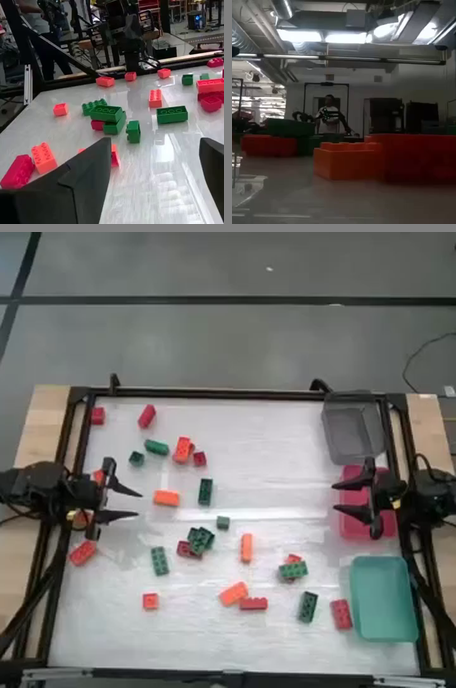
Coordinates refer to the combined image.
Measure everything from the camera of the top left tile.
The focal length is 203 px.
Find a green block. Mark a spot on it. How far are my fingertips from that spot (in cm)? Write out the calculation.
Where the fingertips would meet: at (154, 145), depth: about 10.9 cm
Green block: at (171, 114), depth: about 42.5 cm
Forward = object depth - fingertip depth = 42.5 - 10.9 = 31.6 cm
Right of the fingertips: about 6.7 cm
Down from the fingertips: about -1.2 cm
Straight-line distance = sqrt(forward^2 + right^2 + down^2) = sqrt(31.6^2 + 6.7^2 + (-1.2)^2) = 32.3 cm
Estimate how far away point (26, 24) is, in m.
0.68
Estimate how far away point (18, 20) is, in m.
0.66
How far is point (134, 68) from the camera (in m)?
0.75
